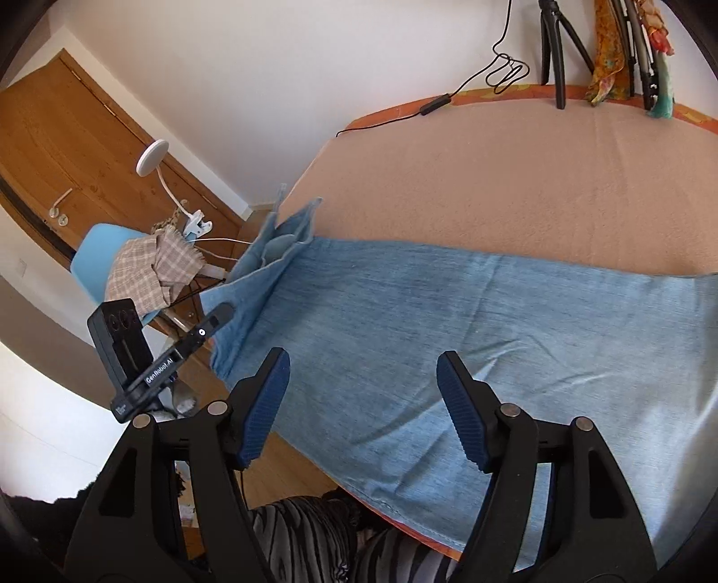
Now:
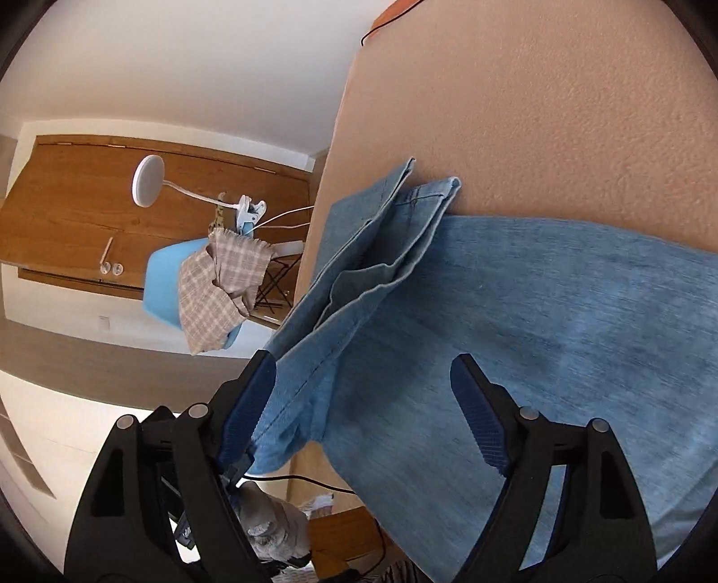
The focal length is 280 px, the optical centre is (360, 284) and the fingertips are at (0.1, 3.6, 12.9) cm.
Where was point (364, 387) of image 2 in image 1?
[273, 326]
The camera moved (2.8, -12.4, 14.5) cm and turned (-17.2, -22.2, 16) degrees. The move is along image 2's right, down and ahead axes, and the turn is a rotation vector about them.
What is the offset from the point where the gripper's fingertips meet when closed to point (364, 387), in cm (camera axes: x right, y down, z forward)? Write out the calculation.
Same point in image 1: (273, 326)
Lens distortion: small
Corrected for the turn = (273, 326) rotated by (17.2, 22.2, -16) degrees = (386, 248)
Disparity in y = 248 − 387 = -139 px
Pixels from centre = 248 − 284 = -36 px
Depth = (focal length × move down − pixels from centre × move ahead) ÷ disparity = (280 × (-12.4) − (-36) × 14.5) ÷ (-139) = (-3472 − (-522)) ÷ (-139) = -2950 ÷ (-139) = 21.2 cm
Right of the camera ≈ 0.3 cm
Down from the camera ≈ 8.2 cm
Offset = (right, down, depth) − fingertips = (0.3, 8.2, 21.2) − (0.1, 3.6, 12.9) = (0.2, 4.6, 8.3) cm
Between the fingers? no
